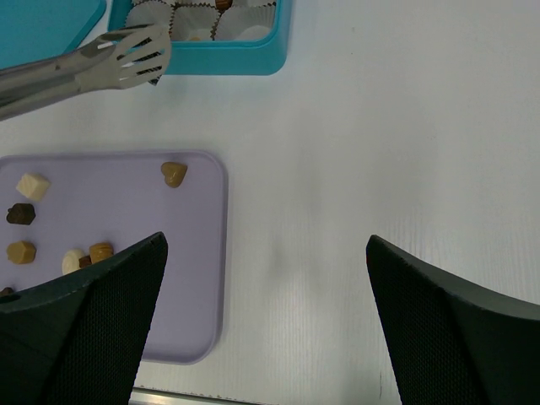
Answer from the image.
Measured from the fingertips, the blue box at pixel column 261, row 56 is 0.245 metres away.
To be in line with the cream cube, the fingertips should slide 0.274 metres left.
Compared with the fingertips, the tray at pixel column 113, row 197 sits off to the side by 0.178 metres left.
